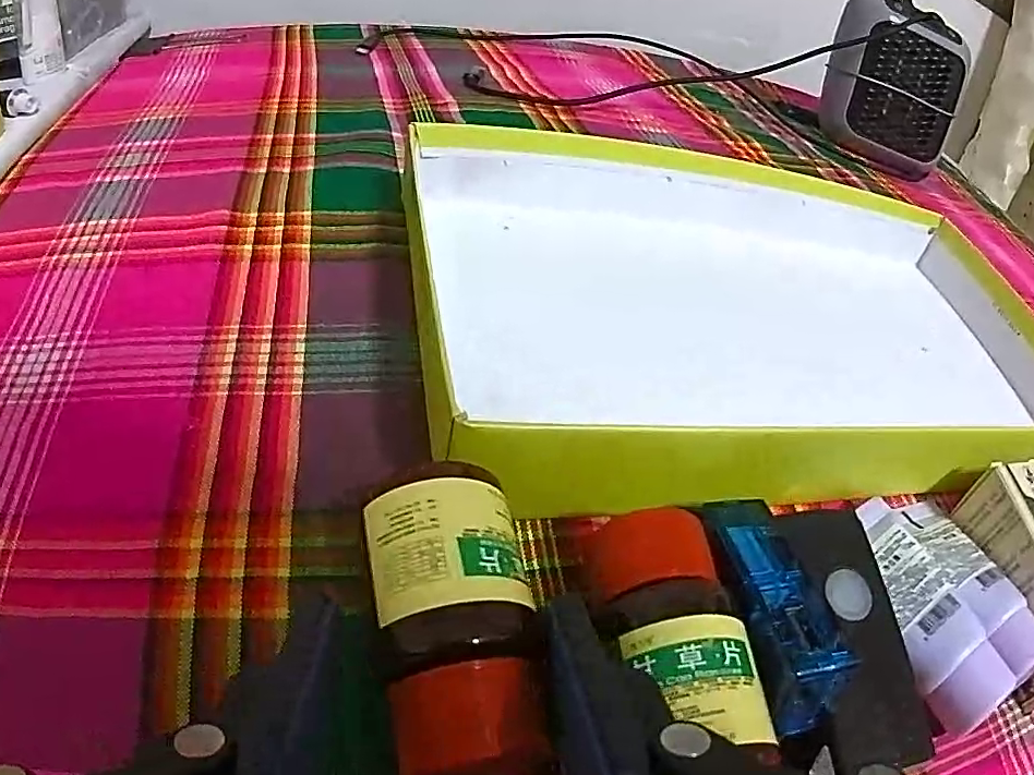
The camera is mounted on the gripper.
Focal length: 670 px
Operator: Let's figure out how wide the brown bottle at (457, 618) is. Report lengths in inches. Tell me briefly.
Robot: The width of the brown bottle at (457, 618) is 1.1 in.
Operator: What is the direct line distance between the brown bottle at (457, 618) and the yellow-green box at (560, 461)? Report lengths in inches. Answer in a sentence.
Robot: The brown bottle at (457, 618) and the yellow-green box at (560, 461) sit about 2.0 in from each other.
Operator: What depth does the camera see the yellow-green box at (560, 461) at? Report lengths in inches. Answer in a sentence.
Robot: From the lens, the yellow-green box at (560, 461) is about 5.7 in away.
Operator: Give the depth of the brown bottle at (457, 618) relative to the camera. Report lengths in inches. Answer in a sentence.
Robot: Relative to the camera, the brown bottle at (457, 618) sits at a depth of 4.2 in.
